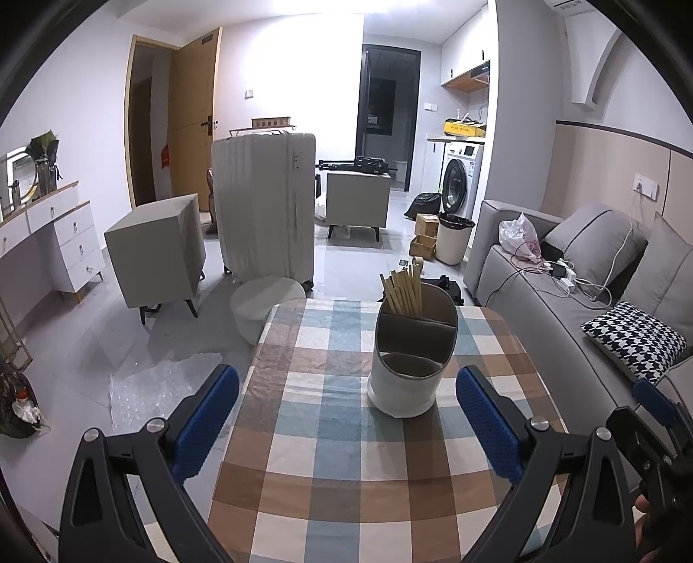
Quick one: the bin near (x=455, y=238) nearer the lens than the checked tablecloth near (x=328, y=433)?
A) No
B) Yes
A
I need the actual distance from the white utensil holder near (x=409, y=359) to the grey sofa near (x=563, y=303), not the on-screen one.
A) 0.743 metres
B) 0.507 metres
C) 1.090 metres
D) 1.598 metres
A
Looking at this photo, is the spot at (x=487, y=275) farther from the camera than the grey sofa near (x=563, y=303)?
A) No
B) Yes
B
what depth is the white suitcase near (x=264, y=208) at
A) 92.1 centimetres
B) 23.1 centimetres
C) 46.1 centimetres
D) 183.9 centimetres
A
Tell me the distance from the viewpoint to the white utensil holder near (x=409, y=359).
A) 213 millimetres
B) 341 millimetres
B
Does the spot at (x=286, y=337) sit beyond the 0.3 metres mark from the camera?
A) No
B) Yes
B
